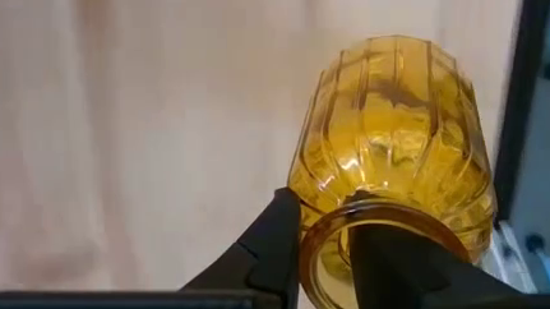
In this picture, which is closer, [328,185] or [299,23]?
[328,185]

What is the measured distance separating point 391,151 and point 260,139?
0.413 ft

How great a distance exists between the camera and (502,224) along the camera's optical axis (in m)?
0.270

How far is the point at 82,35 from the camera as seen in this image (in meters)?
0.183

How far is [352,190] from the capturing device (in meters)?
0.096

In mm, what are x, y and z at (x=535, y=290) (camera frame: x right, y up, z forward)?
(168, -87, 261)

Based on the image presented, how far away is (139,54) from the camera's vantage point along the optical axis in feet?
0.624

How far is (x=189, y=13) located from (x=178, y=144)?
0.064 m

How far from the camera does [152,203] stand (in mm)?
216

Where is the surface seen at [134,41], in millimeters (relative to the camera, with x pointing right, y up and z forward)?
(-64, 51, 188)

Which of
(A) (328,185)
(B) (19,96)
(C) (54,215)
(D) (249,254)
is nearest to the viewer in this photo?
(D) (249,254)

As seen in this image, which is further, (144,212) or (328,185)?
(144,212)

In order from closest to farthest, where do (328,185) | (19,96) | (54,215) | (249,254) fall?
1. (249,254)
2. (328,185)
3. (19,96)
4. (54,215)

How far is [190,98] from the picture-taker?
202 mm

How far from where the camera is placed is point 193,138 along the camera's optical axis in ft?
0.685

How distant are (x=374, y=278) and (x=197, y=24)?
0.151 metres

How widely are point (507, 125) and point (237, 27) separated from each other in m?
0.173

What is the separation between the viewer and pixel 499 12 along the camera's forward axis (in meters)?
0.221

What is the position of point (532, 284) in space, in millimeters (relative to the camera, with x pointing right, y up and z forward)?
(167, -84, 262)

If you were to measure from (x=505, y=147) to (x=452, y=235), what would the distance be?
193 mm

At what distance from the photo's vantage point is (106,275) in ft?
0.733

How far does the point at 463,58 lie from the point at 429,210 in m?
0.162

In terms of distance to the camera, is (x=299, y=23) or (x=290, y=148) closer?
(x=299, y=23)
